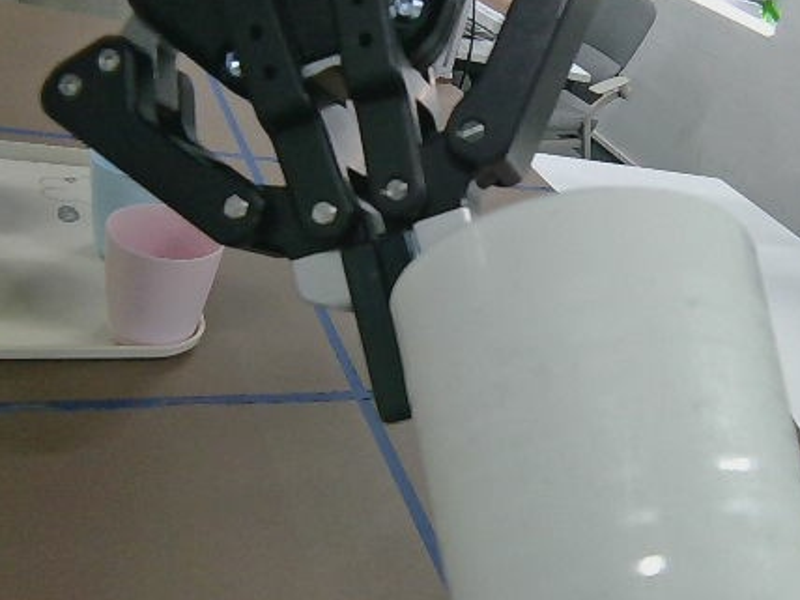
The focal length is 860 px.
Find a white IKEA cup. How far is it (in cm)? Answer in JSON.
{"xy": [600, 408], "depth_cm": 14.8}
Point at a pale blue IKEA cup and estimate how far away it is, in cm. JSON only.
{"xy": [114, 189], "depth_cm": 64.3}
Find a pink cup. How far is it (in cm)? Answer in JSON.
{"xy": [159, 262], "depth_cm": 55.9}
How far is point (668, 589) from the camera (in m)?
0.143
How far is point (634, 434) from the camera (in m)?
0.148
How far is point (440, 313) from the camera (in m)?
0.164
